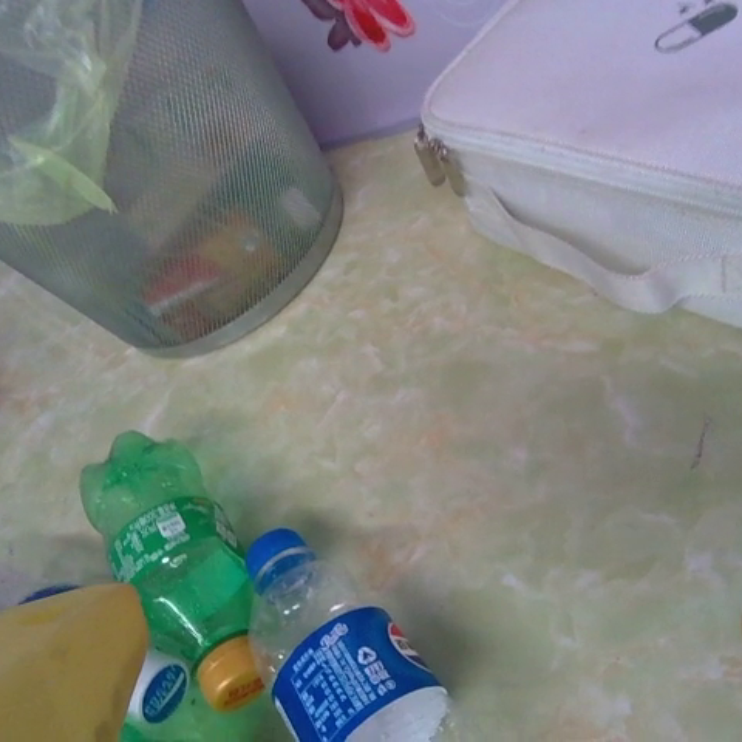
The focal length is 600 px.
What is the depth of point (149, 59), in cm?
29.0
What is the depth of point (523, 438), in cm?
31.0
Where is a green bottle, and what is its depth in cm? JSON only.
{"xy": [164, 541], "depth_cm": 28.3}
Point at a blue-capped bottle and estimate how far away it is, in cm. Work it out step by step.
Pixel: (342, 665)
Edge pixels: (270, 694), (384, 609)
Size in pixels = √((384 − 270)² + (694 − 609)²) = 142 px
Real size ≈ 5.3 cm
Distance from the camera = focal length × real size / size in pixels = 600 × 5.3 / 142 = 22.4 cm
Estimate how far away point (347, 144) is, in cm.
53.4
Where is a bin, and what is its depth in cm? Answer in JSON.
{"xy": [133, 186], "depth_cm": 31.6}
